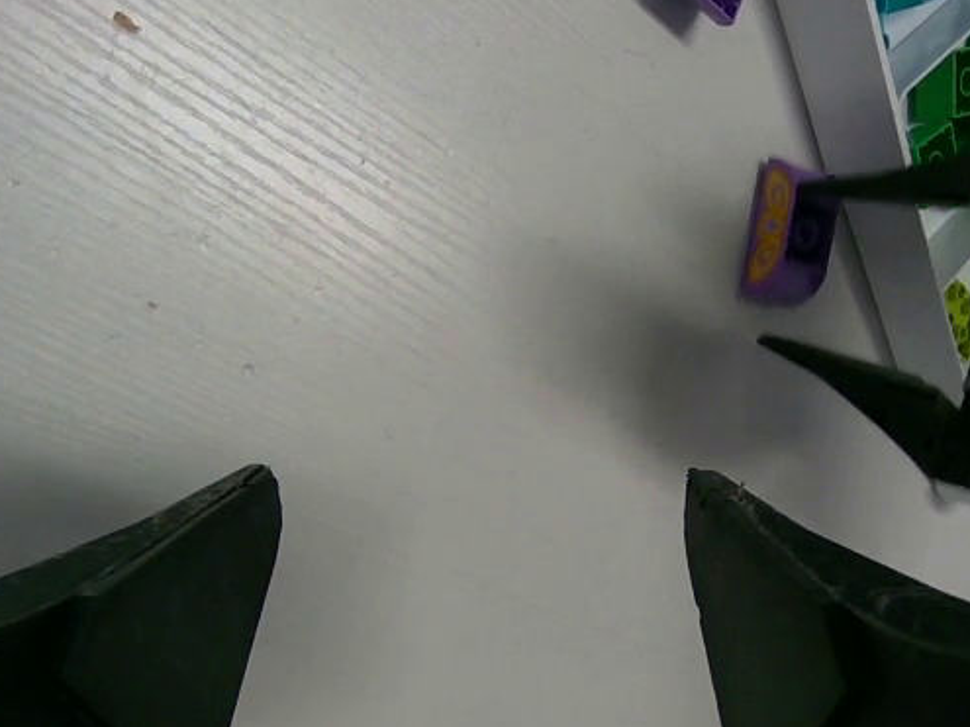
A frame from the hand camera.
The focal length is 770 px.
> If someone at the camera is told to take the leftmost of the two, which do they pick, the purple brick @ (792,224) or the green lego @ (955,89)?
The purple brick
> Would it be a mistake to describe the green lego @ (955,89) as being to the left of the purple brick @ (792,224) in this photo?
Yes
